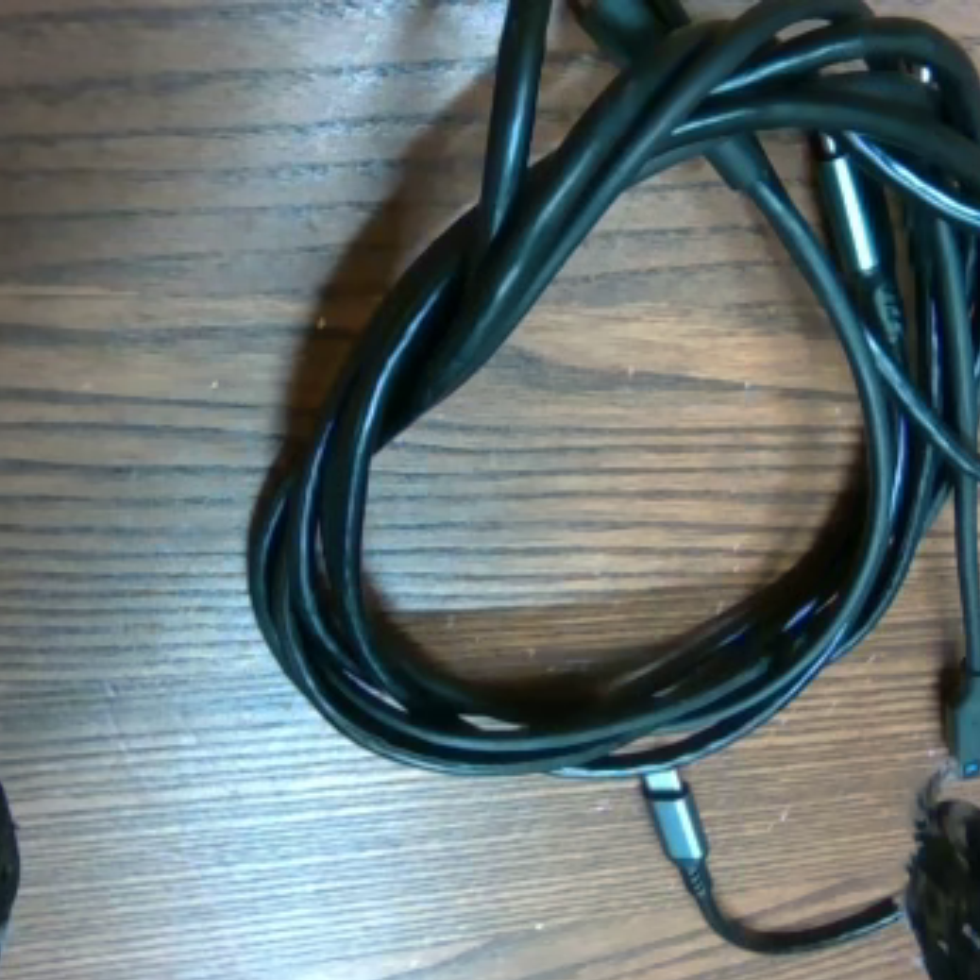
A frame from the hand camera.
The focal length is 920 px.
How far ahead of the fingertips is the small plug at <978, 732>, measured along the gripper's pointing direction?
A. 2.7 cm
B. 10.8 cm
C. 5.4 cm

B

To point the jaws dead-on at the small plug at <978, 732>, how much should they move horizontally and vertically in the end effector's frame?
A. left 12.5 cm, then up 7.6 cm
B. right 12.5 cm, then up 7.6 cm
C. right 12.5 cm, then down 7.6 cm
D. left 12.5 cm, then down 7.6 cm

C

